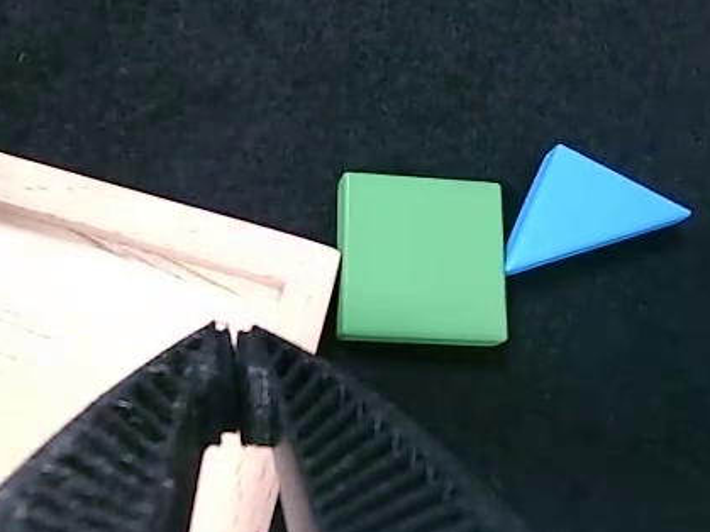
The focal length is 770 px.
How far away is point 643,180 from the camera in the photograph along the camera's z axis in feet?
0.625

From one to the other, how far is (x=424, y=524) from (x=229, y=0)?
0.444 feet

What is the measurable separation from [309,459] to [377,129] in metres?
0.099

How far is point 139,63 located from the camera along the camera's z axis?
17.3 centimetres

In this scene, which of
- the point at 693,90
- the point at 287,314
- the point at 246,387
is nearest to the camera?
the point at 246,387

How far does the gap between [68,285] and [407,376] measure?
0.244ft

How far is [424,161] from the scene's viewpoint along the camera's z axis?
7.11 inches

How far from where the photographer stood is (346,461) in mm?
100

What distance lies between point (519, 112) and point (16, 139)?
117 mm

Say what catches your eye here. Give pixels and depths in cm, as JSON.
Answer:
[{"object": "wooden tray", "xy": [19, 192], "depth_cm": 15.3}]

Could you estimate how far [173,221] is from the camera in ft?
0.517

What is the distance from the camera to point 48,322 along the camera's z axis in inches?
6.08

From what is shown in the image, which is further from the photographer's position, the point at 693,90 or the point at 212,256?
the point at 693,90

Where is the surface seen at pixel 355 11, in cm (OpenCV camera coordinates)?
(0.0, -6.2, 18.6)

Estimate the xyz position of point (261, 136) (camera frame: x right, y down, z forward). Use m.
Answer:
(-0.021, -0.030, 0.174)

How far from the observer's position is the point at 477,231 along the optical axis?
16.9 centimetres

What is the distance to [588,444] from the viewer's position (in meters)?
0.172

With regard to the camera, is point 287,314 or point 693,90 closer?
point 287,314
